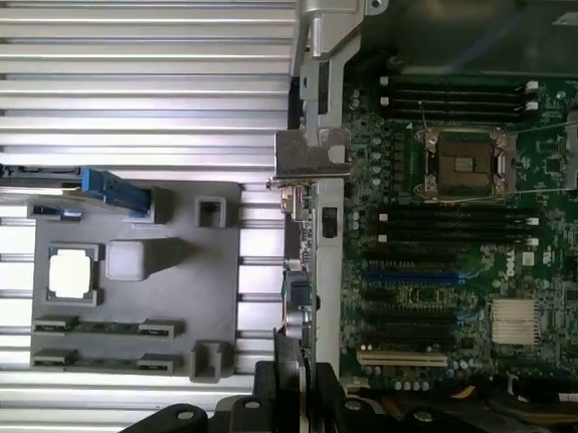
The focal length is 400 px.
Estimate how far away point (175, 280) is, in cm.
41.6
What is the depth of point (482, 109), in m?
0.401
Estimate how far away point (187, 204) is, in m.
0.419
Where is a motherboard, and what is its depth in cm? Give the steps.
Position in the image: (465, 263)
Edges: (464, 77), (464, 379)
Size in pixels = 379 - 77 = 302 px
Real size ≈ 30.8 cm
Distance = focal length * real size / size in pixels = 400 * 30.8 / 302 = 40.8 cm
